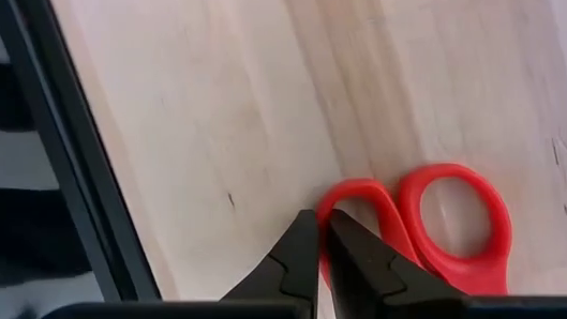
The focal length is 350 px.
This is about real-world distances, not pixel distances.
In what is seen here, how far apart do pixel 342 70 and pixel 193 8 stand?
0.130 ft

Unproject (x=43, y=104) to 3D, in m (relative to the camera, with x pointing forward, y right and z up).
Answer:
(0.095, -0.064, 0.015)

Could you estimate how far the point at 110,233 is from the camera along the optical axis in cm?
10.1

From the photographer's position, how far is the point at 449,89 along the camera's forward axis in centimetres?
8.4

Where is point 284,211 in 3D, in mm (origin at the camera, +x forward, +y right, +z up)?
(93, 0, -14)

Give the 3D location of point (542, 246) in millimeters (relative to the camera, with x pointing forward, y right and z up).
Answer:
(88, 68, -23)

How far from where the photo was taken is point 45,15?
0.305ft

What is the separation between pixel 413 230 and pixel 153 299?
75 mm

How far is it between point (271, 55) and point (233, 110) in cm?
1.7

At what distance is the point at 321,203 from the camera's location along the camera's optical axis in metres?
0.09

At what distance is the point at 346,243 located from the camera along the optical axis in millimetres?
82

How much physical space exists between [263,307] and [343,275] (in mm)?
53

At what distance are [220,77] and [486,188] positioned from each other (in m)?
0.07

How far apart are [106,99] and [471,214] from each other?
10.2 centimetres

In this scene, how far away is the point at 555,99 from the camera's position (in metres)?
0.08

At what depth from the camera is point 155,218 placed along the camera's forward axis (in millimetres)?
96

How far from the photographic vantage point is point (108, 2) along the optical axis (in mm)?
89

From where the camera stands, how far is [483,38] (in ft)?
0.27
